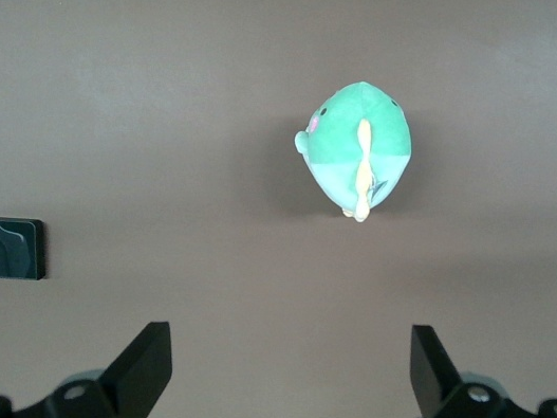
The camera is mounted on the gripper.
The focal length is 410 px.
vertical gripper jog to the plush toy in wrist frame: 7.1 cm up.
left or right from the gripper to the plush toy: Right.
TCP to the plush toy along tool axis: 21.7 cm.
